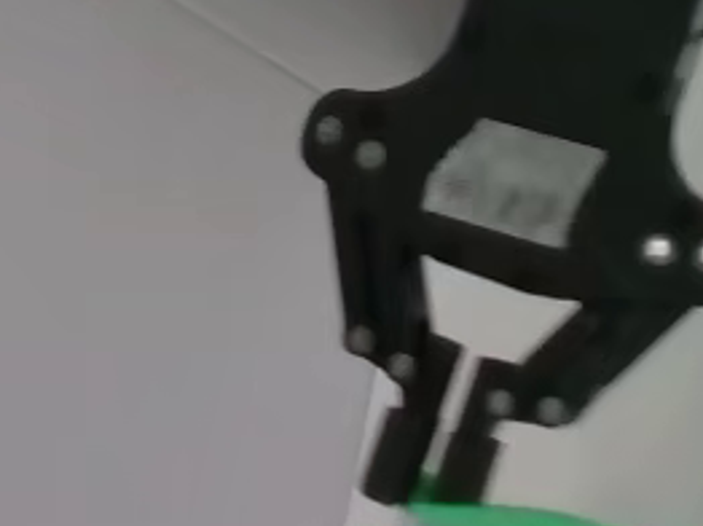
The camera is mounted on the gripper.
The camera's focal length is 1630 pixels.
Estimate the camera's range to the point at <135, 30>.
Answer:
79.4 centimeters.
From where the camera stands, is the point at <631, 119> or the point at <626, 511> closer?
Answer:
The point at <631, 119>.
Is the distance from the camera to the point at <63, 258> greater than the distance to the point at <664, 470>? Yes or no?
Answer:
Yes.
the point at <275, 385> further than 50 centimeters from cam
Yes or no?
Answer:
Yes.
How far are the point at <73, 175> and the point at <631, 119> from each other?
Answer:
48.8 centimeters.
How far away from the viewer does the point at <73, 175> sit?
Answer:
70.9 centimeters.
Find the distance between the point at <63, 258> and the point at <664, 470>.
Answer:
32.1 centimeters.
